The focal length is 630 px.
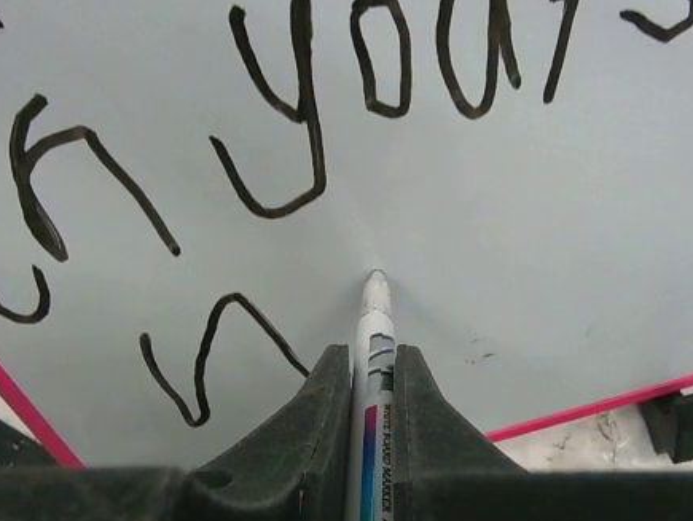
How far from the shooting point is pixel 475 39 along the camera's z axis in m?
0.156

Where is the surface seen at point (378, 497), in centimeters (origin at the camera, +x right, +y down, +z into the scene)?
(0.5, 4.0, 10.5)

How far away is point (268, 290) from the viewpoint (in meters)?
0.190

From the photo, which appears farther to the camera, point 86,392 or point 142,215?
point 86,392

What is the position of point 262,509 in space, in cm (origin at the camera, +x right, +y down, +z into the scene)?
(-0.7, 2.0, 5.1)

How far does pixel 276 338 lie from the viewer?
200 millimetres

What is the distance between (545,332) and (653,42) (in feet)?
0.321

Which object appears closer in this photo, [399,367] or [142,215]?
[399,367]

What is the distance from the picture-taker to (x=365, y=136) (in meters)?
0.167

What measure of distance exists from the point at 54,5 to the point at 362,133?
0.075 metres

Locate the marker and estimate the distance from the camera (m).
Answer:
(373,317), 0.163 m

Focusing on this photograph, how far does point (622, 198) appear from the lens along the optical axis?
0.185m

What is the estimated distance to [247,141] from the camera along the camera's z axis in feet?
0.539

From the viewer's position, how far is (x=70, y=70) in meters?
0.152

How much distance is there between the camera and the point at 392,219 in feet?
0.592

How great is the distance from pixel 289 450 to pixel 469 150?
0.111m

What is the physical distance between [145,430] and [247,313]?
6.1cm

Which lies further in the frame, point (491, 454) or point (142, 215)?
point (142, 215)
